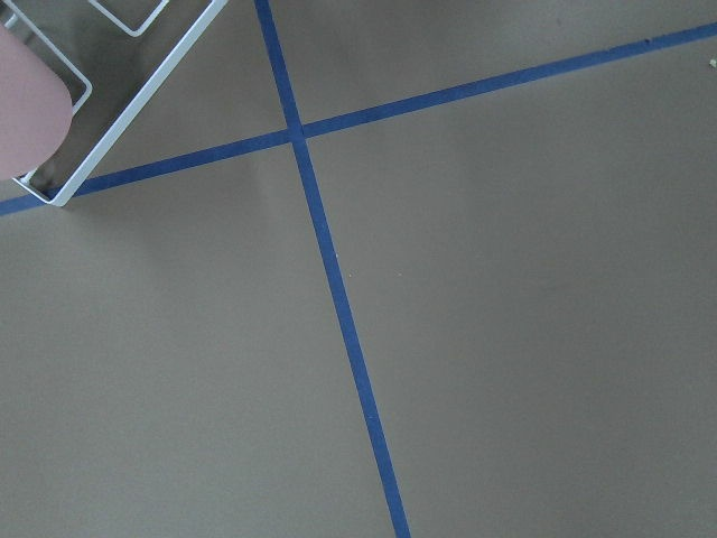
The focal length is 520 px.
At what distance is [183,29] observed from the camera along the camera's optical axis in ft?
1.196

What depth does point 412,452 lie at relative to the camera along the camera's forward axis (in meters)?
0.365

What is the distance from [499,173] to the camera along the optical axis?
0.372 meters

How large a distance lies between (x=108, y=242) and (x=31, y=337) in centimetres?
8.3

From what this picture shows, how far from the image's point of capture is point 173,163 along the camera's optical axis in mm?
363

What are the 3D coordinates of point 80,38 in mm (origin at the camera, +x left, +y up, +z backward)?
(194, 163, -361)

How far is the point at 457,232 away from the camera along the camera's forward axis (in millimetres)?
370

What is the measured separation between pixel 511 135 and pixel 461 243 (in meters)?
0.086

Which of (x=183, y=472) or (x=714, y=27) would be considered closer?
(x=183, y=472)

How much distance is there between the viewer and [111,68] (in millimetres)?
362

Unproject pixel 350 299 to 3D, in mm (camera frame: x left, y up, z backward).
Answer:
(6, -19, -366)

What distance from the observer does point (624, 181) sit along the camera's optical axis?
14.80 inches

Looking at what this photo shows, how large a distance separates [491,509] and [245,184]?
286mm

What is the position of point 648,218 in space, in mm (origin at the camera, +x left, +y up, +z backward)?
(-209, 39, -376)

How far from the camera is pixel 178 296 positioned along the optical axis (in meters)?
0.361

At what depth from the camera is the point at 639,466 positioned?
371 mm

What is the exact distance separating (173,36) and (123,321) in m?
0.201

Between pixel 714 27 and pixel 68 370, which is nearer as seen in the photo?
pixel 68 370

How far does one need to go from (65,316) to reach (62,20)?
20.6 centimetres

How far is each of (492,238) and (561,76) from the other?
5.04 inches
